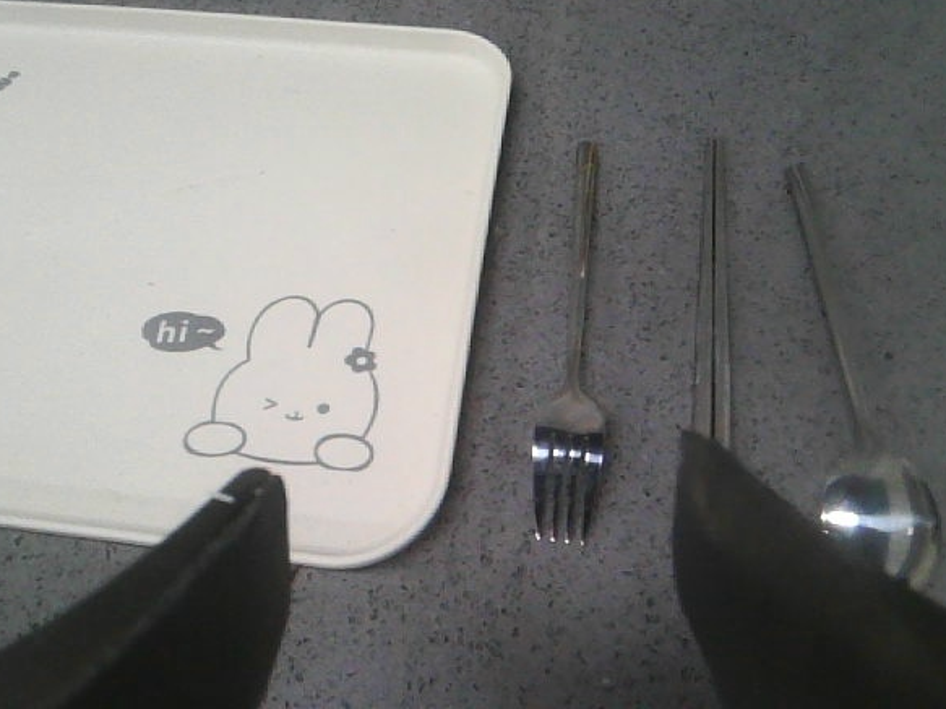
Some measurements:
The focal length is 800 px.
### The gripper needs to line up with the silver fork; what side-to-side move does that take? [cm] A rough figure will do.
Right by 3 cm.

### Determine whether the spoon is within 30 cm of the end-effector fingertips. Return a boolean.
True

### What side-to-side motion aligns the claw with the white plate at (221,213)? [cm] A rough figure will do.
Left by 11 cm.

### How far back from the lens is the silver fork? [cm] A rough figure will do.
Approximately 28 cm.

